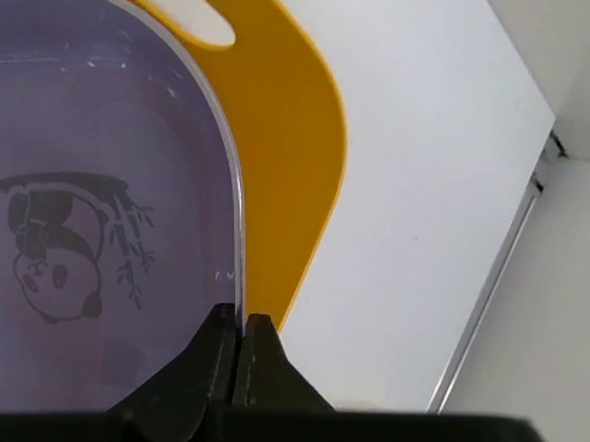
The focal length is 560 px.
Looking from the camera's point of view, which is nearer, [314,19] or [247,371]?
[247,371]

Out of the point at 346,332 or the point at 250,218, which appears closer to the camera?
the point at 250,218

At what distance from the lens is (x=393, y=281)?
503 millimetres

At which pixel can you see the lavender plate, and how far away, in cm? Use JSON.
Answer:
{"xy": [24, 225], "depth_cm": 17.8}

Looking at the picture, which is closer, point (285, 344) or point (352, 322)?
point (285, 344)

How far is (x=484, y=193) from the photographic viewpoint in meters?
0.58

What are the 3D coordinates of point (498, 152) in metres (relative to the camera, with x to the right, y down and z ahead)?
(0.205, -0.069, 0.579)

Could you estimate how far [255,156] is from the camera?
0.28m

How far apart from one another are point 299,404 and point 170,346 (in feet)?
0.31

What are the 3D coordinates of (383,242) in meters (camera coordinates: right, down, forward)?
(0.075, 0.019, 0.482)

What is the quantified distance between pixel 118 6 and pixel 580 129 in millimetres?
612

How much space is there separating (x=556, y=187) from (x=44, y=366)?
0.69 metres

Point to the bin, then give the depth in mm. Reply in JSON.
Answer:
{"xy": [287, 112], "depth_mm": 262}

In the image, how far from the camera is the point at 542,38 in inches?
20.74

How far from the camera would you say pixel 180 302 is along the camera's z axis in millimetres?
169

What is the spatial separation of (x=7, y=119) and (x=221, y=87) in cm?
11.7

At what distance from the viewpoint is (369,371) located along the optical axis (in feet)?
1.67

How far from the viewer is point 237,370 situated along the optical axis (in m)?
0.10

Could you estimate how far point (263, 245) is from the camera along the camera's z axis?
26.6 cm
